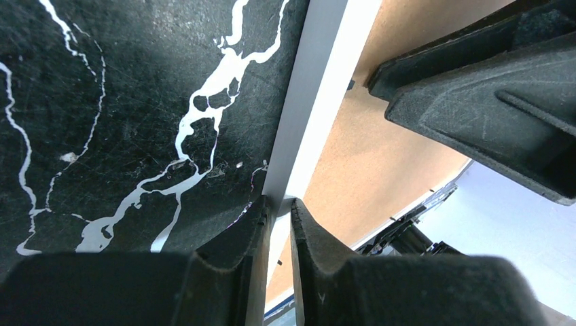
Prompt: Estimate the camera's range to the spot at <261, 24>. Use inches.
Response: 3.4 in

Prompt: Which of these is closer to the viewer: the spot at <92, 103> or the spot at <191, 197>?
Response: the spot at <92, 103>

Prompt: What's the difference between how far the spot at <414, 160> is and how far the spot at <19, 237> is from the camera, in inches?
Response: 7.2 in

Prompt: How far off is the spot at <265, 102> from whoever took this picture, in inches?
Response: 4.3 in

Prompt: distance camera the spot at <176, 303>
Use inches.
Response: 1.3 in

